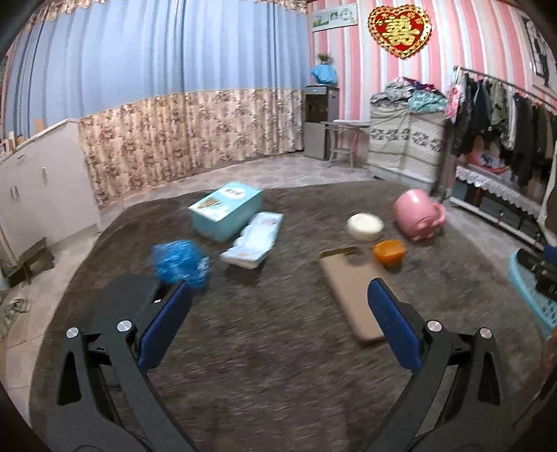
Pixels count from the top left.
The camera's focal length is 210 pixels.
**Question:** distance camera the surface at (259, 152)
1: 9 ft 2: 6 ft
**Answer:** 1

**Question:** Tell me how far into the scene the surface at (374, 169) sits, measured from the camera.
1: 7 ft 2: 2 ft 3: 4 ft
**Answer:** 1

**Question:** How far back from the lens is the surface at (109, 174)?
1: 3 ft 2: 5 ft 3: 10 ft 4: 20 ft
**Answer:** 2

